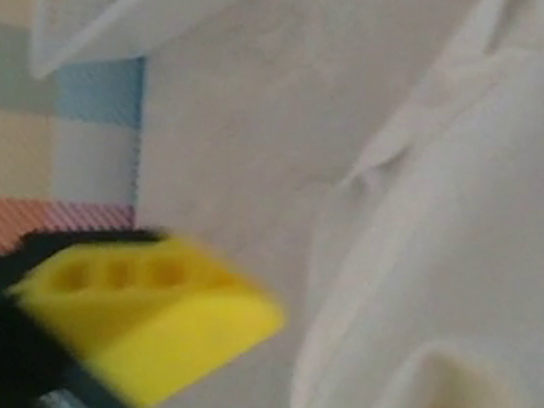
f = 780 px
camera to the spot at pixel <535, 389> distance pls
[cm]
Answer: 7.1 cm
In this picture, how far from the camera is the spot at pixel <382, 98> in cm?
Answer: 44.3 cm
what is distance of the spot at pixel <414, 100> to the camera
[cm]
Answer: 41.4 cm
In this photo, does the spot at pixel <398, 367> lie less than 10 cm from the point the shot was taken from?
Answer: yes
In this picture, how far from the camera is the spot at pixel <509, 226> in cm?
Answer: 8.2 cm
